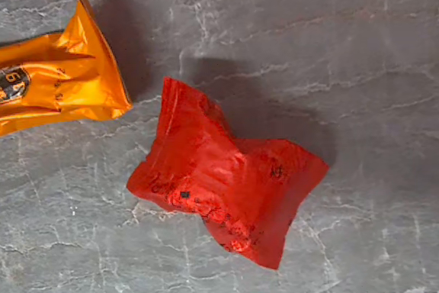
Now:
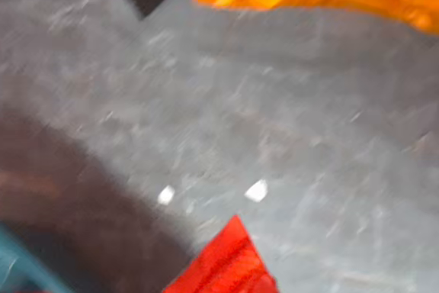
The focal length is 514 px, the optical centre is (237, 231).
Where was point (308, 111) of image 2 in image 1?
[33, 222]
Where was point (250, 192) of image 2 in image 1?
out of view
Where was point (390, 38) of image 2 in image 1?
[81, 135]
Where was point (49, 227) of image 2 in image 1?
out of view
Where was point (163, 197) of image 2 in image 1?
out of view
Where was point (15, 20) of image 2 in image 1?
out of view
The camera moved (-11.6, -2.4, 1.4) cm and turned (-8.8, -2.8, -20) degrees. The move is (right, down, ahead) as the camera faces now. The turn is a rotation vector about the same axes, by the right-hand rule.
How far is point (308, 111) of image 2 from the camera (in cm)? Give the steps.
Match in image 1: (33, 222)
Lens distortion: small, but non-square pixels can throw off triangulation
Estimated depth: about 25.8 cm
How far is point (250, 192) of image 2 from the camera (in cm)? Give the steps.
Match in image 1: out of view, so can't triangulate
Estimated depth: about 26.5 cm
